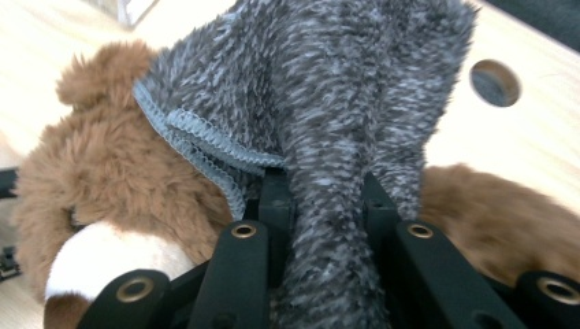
How far from the spot at (100, 37) is the cloth at pixel (322, 103) (mm)?
=> about 233 mm
How far from the spot at (486, 51) is the spot at (220, 99) (mm)?
=> about 297 mm
How far from the spot at (274, 34) is the spot at (233, 235) (mm)?
=> about 60 mm
